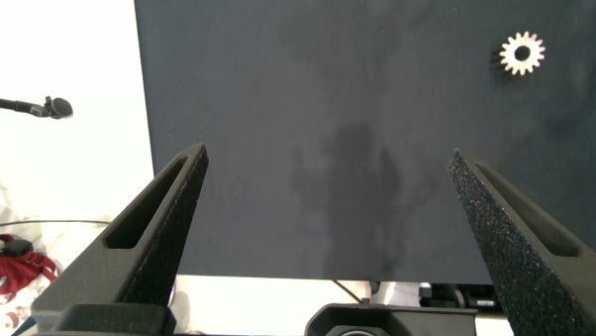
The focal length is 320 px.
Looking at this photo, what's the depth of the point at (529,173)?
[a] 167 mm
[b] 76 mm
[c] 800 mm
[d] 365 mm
d

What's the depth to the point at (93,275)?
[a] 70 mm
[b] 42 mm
a

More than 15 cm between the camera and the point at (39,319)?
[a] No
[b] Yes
a

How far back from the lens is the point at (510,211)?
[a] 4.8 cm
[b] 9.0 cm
b

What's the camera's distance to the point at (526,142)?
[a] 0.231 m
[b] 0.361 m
b

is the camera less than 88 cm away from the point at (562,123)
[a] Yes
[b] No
a

